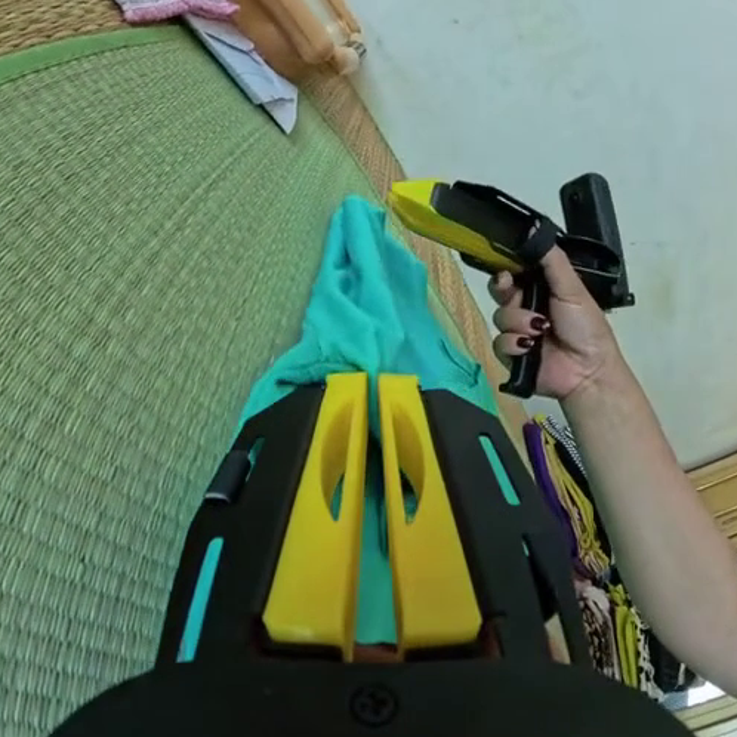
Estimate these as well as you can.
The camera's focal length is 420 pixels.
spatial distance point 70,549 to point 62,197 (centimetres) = 15.6
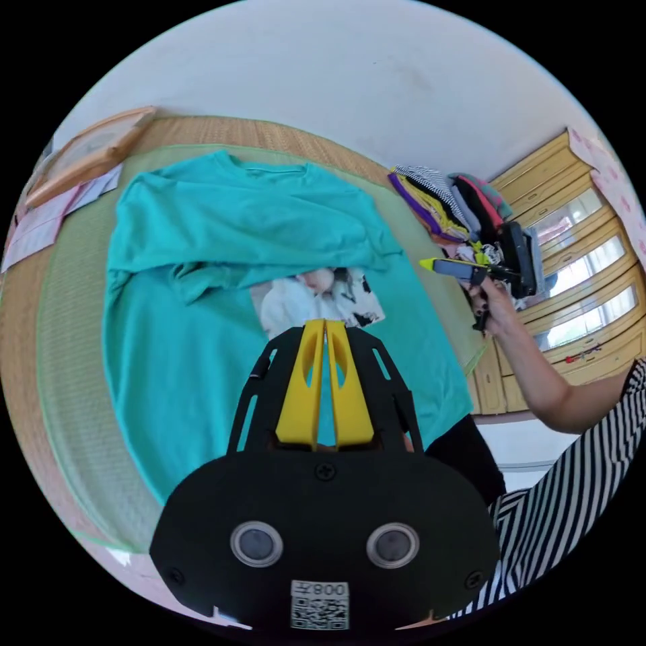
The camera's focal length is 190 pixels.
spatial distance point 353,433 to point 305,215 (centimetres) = 48.4
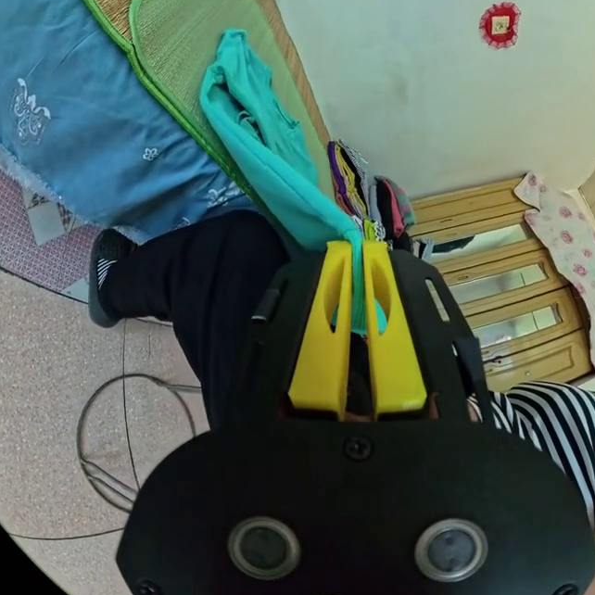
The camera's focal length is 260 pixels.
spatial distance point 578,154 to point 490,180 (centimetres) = 136.8
